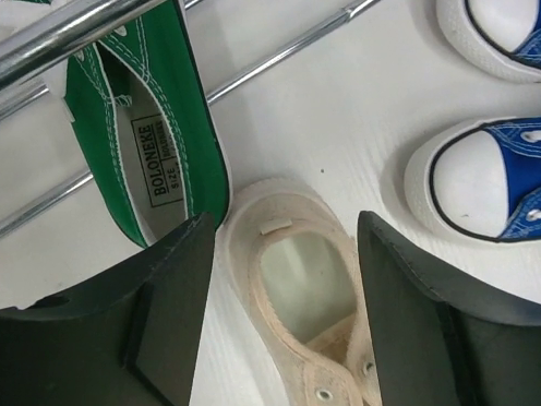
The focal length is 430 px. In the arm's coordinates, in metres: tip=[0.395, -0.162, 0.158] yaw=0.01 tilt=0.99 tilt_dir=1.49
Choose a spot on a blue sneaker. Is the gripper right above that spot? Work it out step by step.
Blue sneaker: pixel (533, 18)
Spot straight below the gripper: (270, 221)
Gap right in the image ≈ 0.174 m
Gap up in the image ≈ 0.130 m
Image right, in the arm's axes = (cos(yaw), sin(yaw)) = (cos(0.01), sin(0.01)) = (1.000, 0.010)
Image up, in the arm's axes = (-sin(yaw), cos(yaw)) = (-0.010, 1.000)
Move = gap right * image right + gap up * image up = 0.174 * (1.000, 0.010) + 0.130 * (-0.010, 1.000) = (0.173, 0.132) m
Goal = tip + move = (0.395, -0.162) + (0.173, 0.132) = (0.568, -0.030) m
Distance to move = sqrt(0.173^2 + 0.132^2) = 0.218 m
Lined up (within 0.02 m)? 0.218 >= 0.02, so no
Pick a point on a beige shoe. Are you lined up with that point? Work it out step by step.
Beige shoe: pixel (289, 255)
Spot straight below the gripper: (270, 221)
Gap right in the image ≈ 0.015 m
Gap up in the image ≈ -0.020 m
Image right, in the arm's axes = (cos(yaw), sin(yaw)) = (cos(0.01), sin(0.01)) = (1.000, 0.010)
Image up, in the arm's axes = (-sin(yaw), cos(yaw)) = (-0.010, 1.000)
Move = gap right * image right + gap up * image up = 0.015 * (1.000, 0.010) + (-0.020) * (-0.010, 1.000) = (0.015, -0.020) m
Goal = tip + move = (0.395, -0.162) + (0.015, -0.020) = (0.410, -0.182) m
Distance to move = sqrt(0.015^2 + (-0.020)^2) = 0.025 m
Lined up (within 0.02 m)? 0.025 >= 0.02, so no
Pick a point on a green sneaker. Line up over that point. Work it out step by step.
Green sneaker: pixel (131, 92)
Spot straight below the gripper: (270, 221)
Gap right in the image ≈ -0.063 m
Gap up in the image ≈ 0.057 m
Image right, in the arm's axes = (cos(yaw), sin(yaw)) = (cos(0.01), sin(0.01)) = (1.000, 0.010)
Image up, in the arm's axes = (-sin(yaw), cos(yaw)) = (-0.010, 1.000)
Move = gap right * image right + gap up * image up = -0.063 * (1.000, 0.010) + 0.057 * (-0.010, 1.000) = (-0.064, 0.056) m
Goal = tip + move = (0.395, -0.162) + (-0.064, 0.056) = (0.331, -0.106) m
Distance to move = sqrt((-0.064)^2 + 0.056^2) = 0.085 m
Lined up to begin with (within 0.02 m)? 0.085 >= 0.02, so no
